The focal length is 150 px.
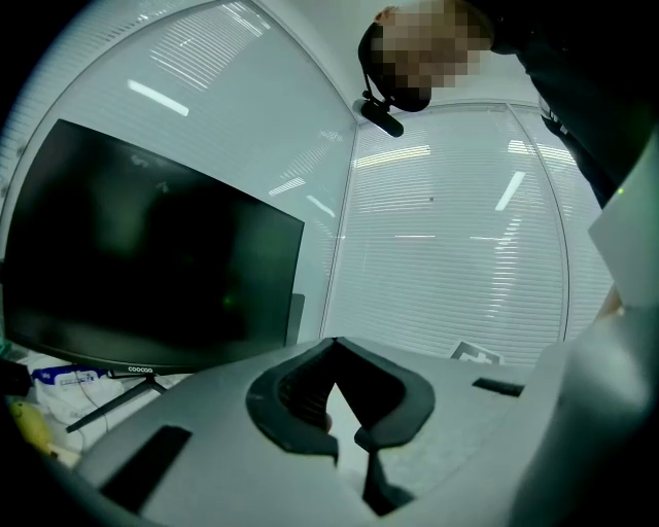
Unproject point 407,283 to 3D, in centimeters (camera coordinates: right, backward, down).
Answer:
(35.2, -65.6, 9.4)

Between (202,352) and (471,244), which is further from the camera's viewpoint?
(471,244)

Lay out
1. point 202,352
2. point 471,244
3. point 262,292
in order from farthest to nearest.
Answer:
point 471,244
point 262,292
point 202,352

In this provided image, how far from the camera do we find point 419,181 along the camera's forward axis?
2.275ft

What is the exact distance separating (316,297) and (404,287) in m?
0.423

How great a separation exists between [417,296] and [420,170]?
66.6cm

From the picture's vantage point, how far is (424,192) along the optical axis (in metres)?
0.673

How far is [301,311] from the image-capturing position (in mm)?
631

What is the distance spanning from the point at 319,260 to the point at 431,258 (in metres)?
0.526

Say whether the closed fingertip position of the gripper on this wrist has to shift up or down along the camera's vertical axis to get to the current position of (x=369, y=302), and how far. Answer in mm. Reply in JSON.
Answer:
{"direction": "down", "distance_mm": 140}

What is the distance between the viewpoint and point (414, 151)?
0.729 meters

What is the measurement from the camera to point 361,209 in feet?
2.809

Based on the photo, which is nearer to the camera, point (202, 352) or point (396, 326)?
point (202, 352)

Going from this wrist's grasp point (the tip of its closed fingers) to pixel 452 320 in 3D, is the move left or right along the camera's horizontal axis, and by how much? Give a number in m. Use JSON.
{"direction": "right", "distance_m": 0.500}

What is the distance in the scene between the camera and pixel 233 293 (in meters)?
0.271

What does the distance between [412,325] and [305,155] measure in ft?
2.968

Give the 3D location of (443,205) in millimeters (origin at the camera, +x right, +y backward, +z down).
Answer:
(540, -615, -273)

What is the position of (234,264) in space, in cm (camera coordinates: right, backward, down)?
(-18.4, -27.3, 0.2)

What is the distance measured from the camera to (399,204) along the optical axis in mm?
741

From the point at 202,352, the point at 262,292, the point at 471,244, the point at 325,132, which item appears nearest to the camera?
the point at 202,352

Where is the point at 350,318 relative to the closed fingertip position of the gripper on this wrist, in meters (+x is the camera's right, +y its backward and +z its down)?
(0.102, -0.663, 0.235)

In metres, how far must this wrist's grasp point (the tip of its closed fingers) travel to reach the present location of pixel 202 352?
0.285

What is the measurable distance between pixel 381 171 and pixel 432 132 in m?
0.437

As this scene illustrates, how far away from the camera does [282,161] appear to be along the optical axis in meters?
0.538

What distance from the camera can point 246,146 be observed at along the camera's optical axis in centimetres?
41.3

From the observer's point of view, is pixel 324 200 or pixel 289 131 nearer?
pixel 289 131

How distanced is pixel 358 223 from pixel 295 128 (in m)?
0.579
